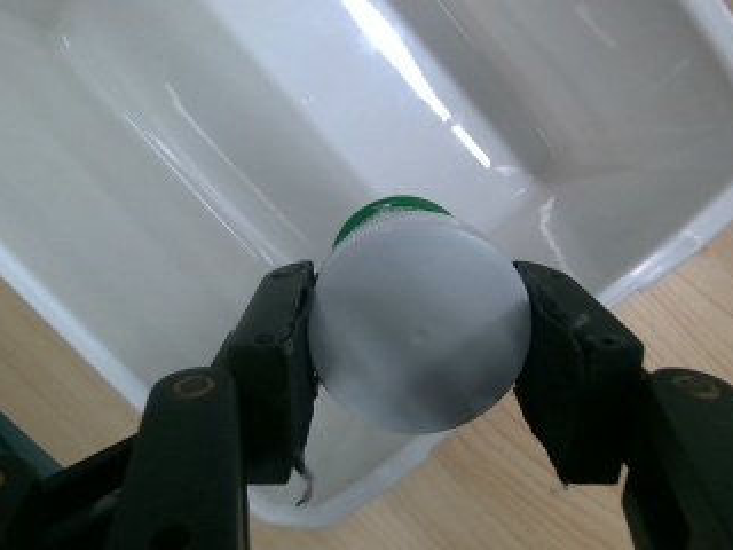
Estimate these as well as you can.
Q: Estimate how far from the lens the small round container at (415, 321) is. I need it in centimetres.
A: Its depth is about 8.3 cm.
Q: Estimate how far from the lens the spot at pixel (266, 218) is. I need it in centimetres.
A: Its depth is about 25.6 cm.
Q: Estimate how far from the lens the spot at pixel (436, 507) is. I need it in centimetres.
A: Its depth is about 28.8 cm.
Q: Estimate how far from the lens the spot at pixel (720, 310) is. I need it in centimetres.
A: Its depth is about 25.3 cm.
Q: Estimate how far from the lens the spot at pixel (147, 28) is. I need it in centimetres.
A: Its depth is about 23.9 cm.
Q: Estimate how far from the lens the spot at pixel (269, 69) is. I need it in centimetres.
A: Its depth is about 24.0 cm.
